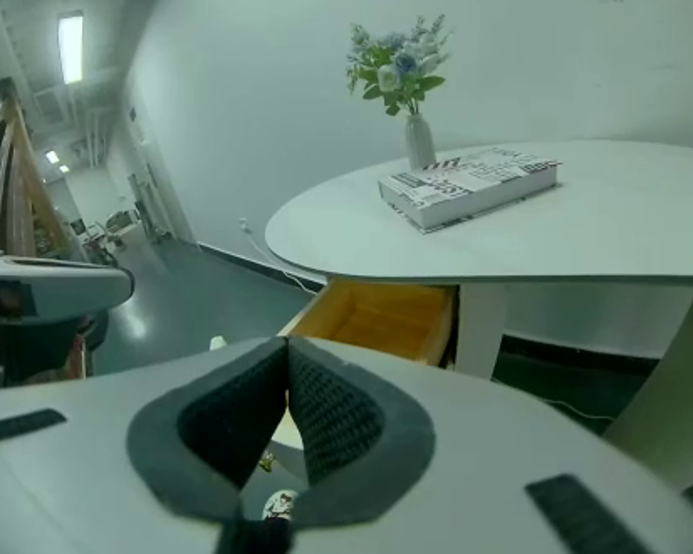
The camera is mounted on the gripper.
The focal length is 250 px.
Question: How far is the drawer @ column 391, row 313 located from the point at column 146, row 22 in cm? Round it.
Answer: I get 256 centimeters.

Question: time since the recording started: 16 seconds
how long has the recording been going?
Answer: 16 seconds

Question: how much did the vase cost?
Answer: can't tell from the photo

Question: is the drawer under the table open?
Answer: yes, it's open

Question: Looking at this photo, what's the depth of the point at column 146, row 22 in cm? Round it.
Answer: The camera is 92 centimeters from the point at column 146, row 22.

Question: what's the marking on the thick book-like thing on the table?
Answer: it has dark printed lettering on a white background.

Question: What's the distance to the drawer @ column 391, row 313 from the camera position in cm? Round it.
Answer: Looks like 52 centimeters.

